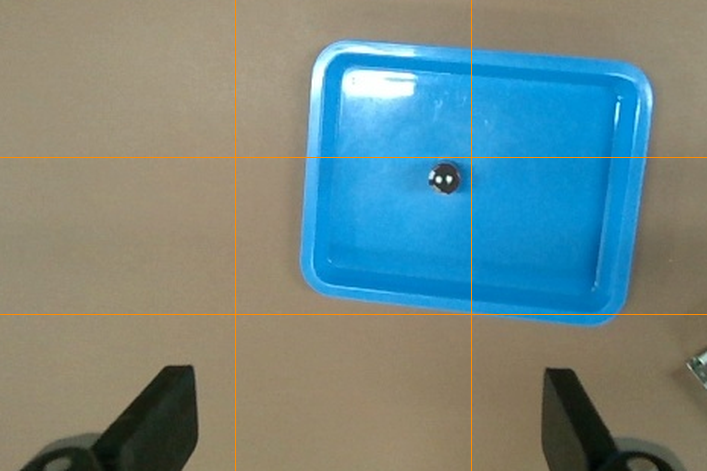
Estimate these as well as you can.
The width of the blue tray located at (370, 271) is 33.5cm.
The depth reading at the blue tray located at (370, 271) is 63.7cm.
